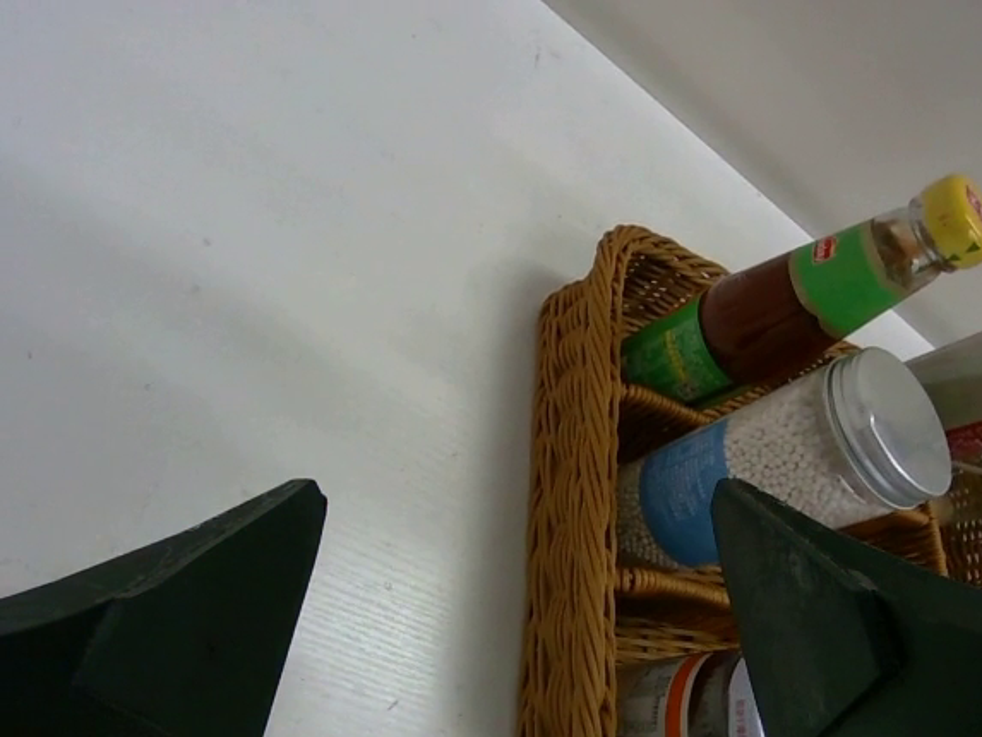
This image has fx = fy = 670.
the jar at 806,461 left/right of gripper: Right.
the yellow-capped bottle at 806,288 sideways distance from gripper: 11.2 cm right.
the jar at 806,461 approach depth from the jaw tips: 5.7 cm.
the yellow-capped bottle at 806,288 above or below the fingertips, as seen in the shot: Above.
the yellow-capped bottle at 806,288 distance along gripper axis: 12.6 cm.
